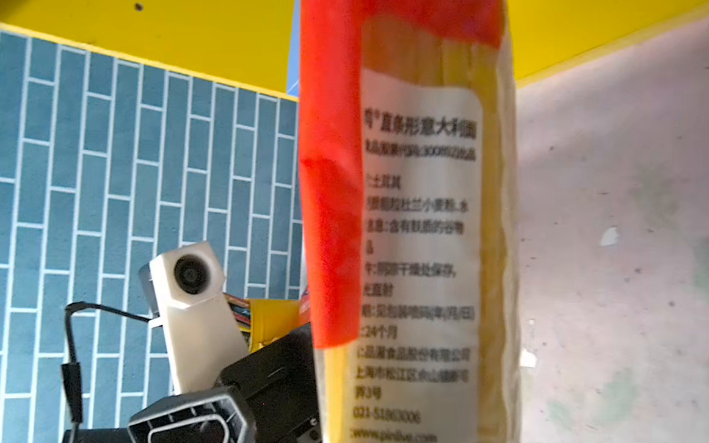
For the spot at pixel x=543, y=85 and the spot at pixel x=165, y=147, which is farther from the camera? Use a full sentence.
Between the spot at pixel x=165, y=147 and the spot at pixel x=543, y=85, the one that lies farther from the camera is the spot at pixel x=165, y=147.
Which one is farther, camera-wise: the spot at pixel x=573, y=318 or the spot at pixel x=421, y=389? Use a full sentence.
Checking the spot at pixel x=573, y=318 against the spot at pixel x=421, y=389, the farther from the camera turns out to be the spot at pixel x=573, y=318.
camera to the spot at pixel x=165, y=276 longer than camera to the spot at pixel x=414, y=137? Answer yes or no.
Yes.
How much distance separates the camera from the spot at pixel x=209, y=260 (mm)? Use a full sentence.
The spot at pixel x=209, y=260 appears at a camera distance of 219 millimetres.
What distance is there between the spot at pixel x=209, y=260 and the spot at pixel x=421, y=389 (mm)? Use a full sentence.
Measured in 3D, the distance from the spot at pixel x=209, y=260 to the spot at pixel x=421, y=389 is 170 millimetres.
Quick check: how far is the spot at pixel x=414, y=137 from the spot at pixel x=165, y=276 (mm)? Use a full sentence.
As the crow flies, the spot at pixel x=414, y=137 to the spot at pixel x=165, y=276 is 164 millimetres.
